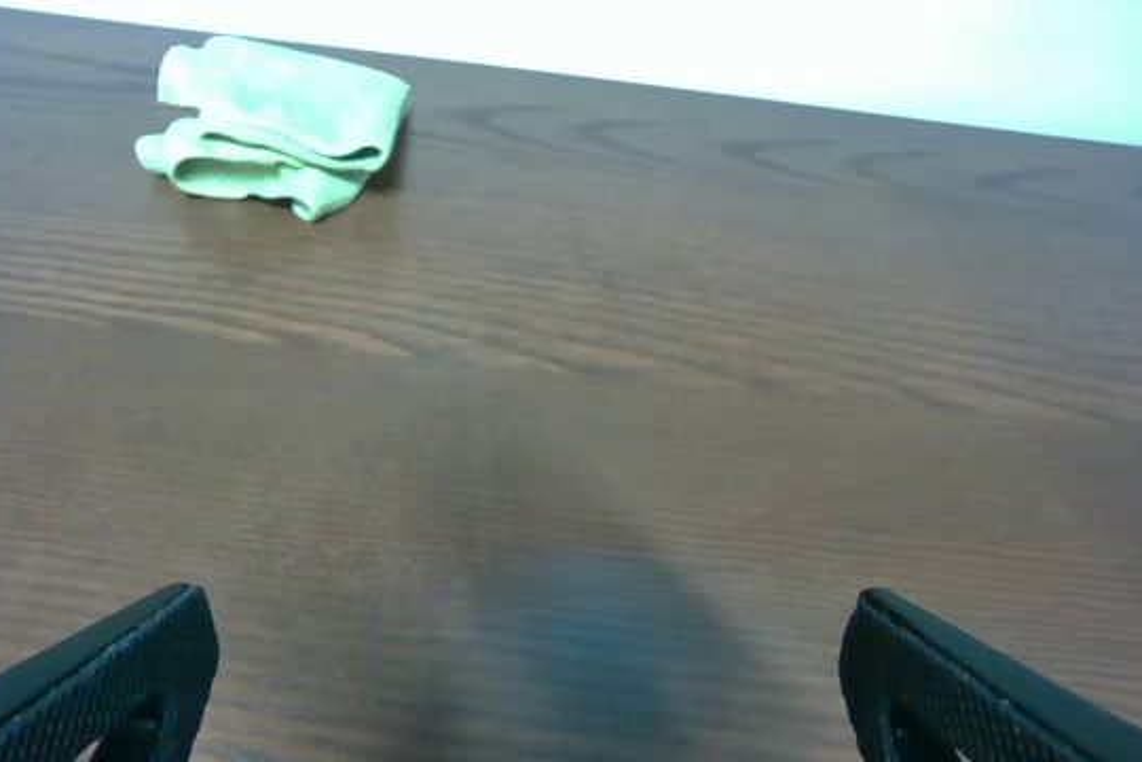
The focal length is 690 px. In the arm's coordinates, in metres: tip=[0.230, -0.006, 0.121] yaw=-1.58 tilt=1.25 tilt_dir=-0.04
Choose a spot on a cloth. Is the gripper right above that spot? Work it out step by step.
Cloth: pixel (290, 134)
Spot straight below the gripper: below the image
Offset right in the image ~ -0.119 m
Offset up in the image ~ 0.313 m
Image right, in the arm's axes = (cos(yaw), sin(yaw)) = (cos(-1.58), sin(-1.58)) = (-0.009, -1.000)
Image up, in the arm's axes = (-sin(yaw), cos(yaw)) = (1.000, -0.009)
Move = offset right * image right + offset up * image up = -0.119 * (-0.009, -1.000) + 0.313 * (1.000, -0.009) = (0.314, 0.116) m
Target = tip + move = (0.230, -0.006) + (0.314, 0.116) = (0.544, 0.110) m
Length of the move = sqrt(0.314**2 + 0.116**2) = 0.335 m
Lined up (within 0.02 m)? 0.335 >= 0.02, so no
